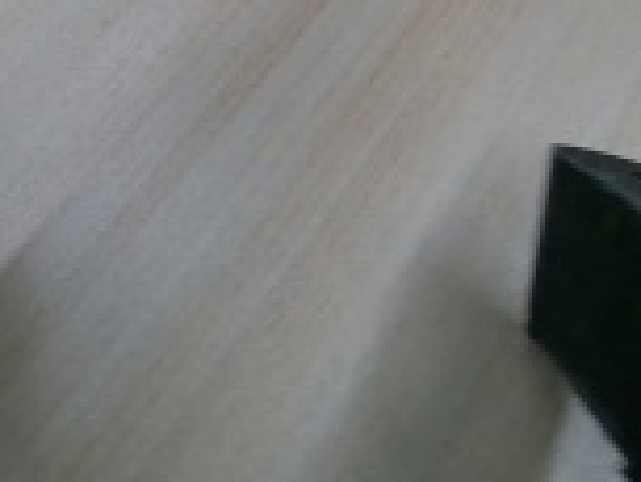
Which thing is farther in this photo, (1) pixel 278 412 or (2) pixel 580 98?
(2) pixel 580 98

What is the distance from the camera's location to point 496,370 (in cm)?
11.4

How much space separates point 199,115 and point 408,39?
0.105 ft

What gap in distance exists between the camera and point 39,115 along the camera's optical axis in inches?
4.58

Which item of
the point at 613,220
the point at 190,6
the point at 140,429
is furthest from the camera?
the point at 190,6

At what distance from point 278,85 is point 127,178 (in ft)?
0.080

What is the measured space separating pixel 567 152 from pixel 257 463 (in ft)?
0.158

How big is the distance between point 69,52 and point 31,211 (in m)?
0.024

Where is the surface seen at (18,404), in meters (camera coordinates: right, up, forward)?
(-0.035, -0.019, 0.103)

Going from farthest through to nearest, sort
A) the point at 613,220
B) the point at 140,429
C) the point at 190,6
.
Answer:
the point at 190,6 > the point at 140,429 > the point at 613,220

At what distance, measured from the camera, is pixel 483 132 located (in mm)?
125

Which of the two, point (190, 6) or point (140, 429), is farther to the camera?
point (190, 6)

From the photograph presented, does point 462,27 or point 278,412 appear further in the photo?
point 462,27

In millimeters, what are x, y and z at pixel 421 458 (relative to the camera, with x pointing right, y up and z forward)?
(11, -24, 109)

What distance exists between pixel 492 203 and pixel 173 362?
4.6cm

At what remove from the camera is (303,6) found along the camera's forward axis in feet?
0.421

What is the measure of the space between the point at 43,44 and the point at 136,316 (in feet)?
0.134

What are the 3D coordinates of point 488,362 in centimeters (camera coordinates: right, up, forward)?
(1.9, -1.4, 11.4)

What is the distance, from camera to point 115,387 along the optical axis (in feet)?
0.347

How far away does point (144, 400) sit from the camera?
106 mm

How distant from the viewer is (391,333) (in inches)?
4.47

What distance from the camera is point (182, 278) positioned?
0.367 ft

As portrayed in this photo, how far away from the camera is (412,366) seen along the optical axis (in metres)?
0.113
